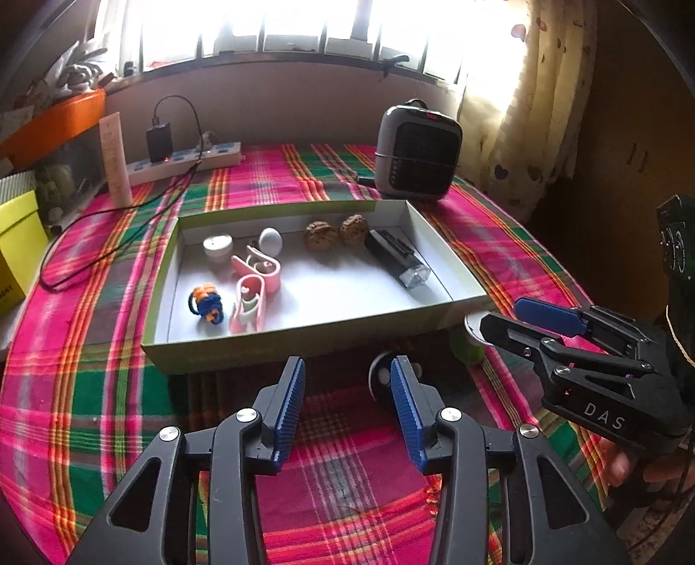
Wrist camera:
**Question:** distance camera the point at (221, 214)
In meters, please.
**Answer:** 0.22 meters

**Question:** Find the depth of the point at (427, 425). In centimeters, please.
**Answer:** 7 centimeters

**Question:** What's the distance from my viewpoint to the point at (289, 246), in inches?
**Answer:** 10 inches

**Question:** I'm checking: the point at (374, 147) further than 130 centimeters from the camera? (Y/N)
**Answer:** N

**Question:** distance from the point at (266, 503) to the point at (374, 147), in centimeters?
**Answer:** 65 centimeters

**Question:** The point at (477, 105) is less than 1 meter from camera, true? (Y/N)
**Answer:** Y

